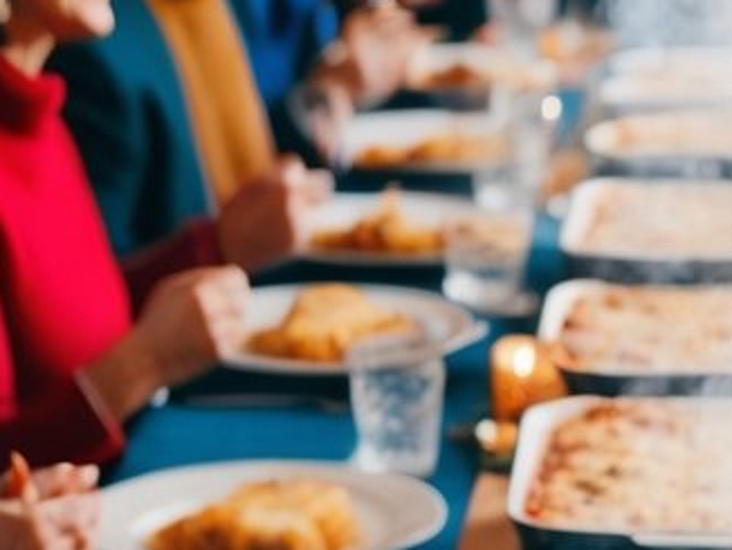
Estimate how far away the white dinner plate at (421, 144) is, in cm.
450.0
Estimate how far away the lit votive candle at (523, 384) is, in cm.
300.2
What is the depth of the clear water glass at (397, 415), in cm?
285.5
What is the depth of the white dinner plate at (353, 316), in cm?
340.4
